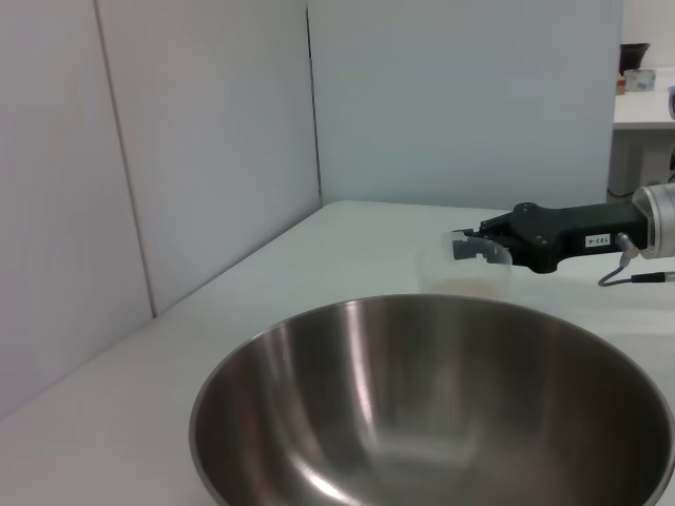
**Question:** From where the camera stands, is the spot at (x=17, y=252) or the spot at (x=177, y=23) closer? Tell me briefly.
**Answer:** The spot at (x=17, y=252) is closer.

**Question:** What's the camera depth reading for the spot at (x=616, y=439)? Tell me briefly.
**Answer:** Maybe 32.4cm.

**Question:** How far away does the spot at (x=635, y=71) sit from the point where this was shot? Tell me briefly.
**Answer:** Somewhere near 199.7cm.

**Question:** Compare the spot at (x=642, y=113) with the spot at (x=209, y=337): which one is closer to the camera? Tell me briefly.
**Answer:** The spot at (x=209, y=337), it seems.

